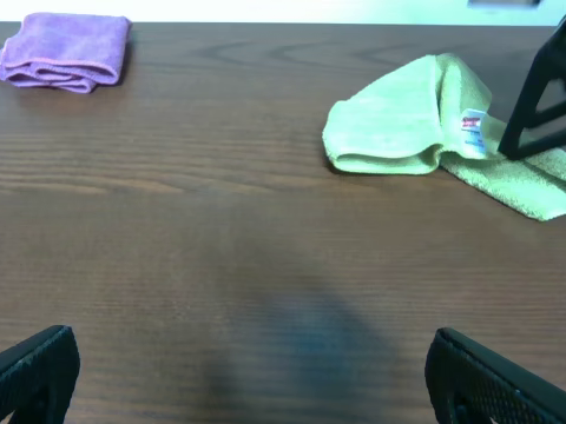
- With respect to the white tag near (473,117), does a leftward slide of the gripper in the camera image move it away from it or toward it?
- away from it
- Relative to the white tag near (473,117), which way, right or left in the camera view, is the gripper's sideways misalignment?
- left
